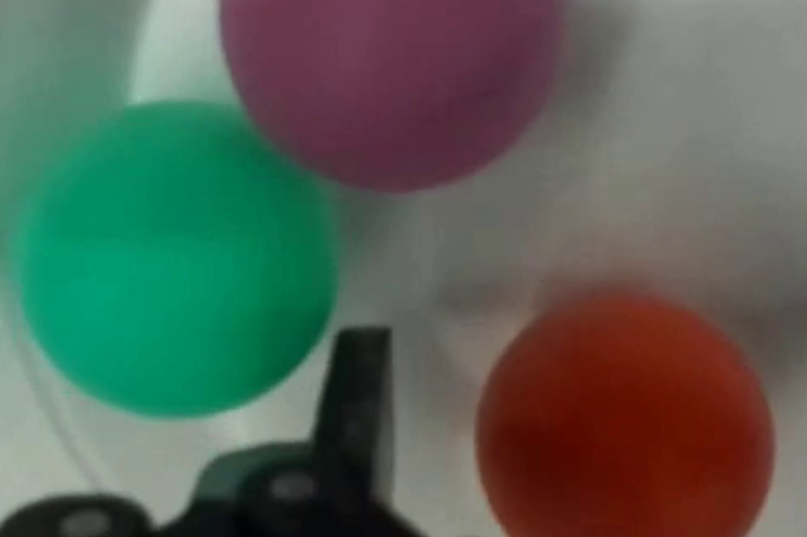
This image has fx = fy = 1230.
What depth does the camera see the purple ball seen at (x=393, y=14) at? 13.8 cm
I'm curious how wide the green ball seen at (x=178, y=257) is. 3.9 cm
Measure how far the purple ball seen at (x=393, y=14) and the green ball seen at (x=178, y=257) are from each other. 3.9 cm
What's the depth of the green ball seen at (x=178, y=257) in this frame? 14.8 cm
